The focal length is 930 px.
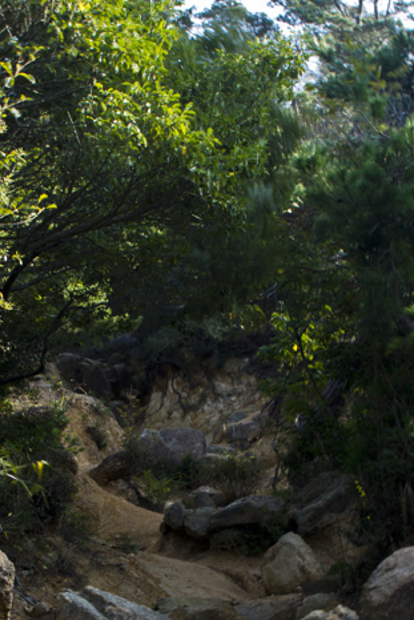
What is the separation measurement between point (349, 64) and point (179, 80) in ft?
15.9

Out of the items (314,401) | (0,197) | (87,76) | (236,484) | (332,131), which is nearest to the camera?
(0,197)

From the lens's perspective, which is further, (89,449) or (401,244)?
(89,449)

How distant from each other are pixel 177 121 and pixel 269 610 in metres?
4.48

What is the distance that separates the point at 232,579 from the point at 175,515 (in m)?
1.70

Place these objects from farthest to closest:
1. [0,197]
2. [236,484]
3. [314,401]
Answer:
[236,484] > [314,401] > [0,197]

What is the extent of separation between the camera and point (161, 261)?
1003 cm

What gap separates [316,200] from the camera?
28.4 ft

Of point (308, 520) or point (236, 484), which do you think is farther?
point (236, 484)

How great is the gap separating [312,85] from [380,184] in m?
2.93

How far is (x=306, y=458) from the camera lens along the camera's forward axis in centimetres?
1136

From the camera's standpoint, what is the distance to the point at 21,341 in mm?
9652

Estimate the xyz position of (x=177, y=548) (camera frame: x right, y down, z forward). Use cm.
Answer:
(-37, 307, 1176)

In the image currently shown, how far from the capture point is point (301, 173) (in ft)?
30.8

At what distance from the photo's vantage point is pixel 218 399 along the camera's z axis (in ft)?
60.5

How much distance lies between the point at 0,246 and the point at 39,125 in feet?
4.29

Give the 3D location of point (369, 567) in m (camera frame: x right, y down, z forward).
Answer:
(1.40, 2.22, 7.92)

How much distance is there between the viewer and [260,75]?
394 inches

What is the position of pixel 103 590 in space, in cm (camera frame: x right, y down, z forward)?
(-96, 260, 845)

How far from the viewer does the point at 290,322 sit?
32.5 feet

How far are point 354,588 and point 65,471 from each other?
3.24 metres

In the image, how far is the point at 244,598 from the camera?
9794 millimetres
